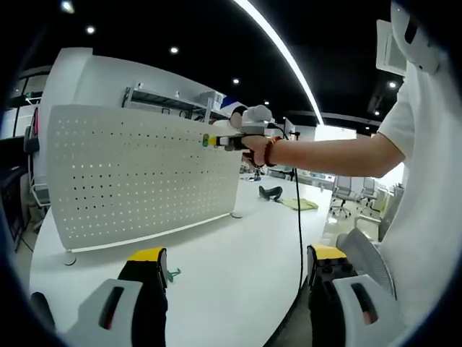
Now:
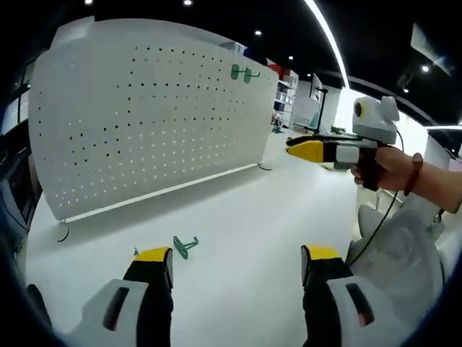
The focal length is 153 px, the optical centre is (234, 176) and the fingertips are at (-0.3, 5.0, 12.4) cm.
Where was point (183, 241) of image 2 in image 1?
[170, 270]
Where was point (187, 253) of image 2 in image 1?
[173, 279]
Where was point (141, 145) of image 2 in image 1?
[128, 192]
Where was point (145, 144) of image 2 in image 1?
[130, 192]
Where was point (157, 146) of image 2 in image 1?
[139, 194]
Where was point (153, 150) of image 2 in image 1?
[137, 197]
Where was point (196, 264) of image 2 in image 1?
[181, 288]
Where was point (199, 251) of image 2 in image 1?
[183, 279]
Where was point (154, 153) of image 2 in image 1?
[137, 199]
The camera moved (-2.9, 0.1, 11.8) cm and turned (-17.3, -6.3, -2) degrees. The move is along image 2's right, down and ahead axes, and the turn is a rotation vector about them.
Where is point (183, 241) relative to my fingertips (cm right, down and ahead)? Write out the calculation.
In image 1: (170, 270)
Lens distortion: too large to triangulate
Depth by eye ≈ 24.5 cm
Right of the camera ≈ -9.1 cm
Down from the camera ≈ 11.6 cm
Offset = (right, down, depth) − fingertips = (-9.1, 11.6, 24.5) − (-0.3, 5.0, 12.4) = (-8.8, 6.6, 12.1) cm
Between the fingers? no
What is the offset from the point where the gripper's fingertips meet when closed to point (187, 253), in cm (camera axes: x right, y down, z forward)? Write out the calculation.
In image 1: (173, 279)
Lens distortion: too large to triangulate
Depth by eye ≈ 21.4 cm
Right of the camera ≈ -7.6 cm
Down from the camera ≈ 12.2 cm
Offset = (right, down, depth) − fingertips = (-7.6, 12.2, 21.4) − (-0.3, 5.0, 12.4) = (-7.3, 7.2, 9.0) cm
Between the fingers? no
